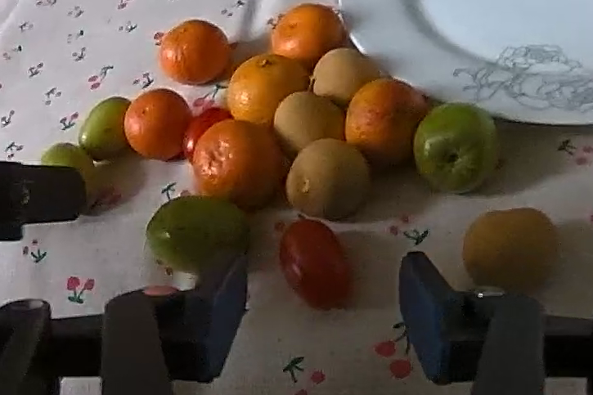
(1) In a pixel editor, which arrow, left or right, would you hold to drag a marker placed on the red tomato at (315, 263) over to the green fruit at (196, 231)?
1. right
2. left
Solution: 2
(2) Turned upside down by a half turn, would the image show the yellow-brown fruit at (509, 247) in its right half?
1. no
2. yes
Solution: 1
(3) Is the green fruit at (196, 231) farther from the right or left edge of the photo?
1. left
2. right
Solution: 2
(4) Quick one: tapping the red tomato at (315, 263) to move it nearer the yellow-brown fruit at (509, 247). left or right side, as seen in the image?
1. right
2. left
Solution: 2
